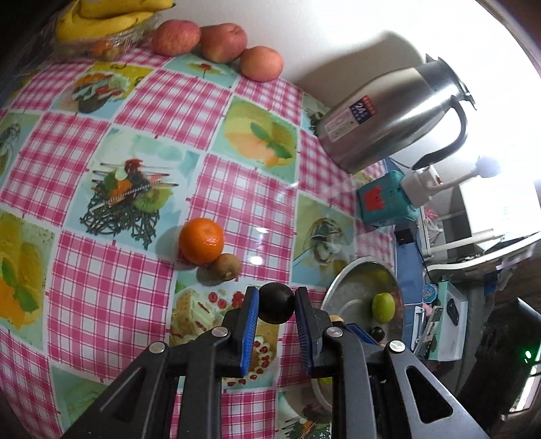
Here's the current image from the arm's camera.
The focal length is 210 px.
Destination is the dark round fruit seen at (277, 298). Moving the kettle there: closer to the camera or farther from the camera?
closer

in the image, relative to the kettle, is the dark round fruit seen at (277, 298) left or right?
left

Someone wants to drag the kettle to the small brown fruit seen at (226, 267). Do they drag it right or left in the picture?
left

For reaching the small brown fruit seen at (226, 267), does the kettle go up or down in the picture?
down

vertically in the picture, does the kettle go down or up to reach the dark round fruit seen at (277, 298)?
down

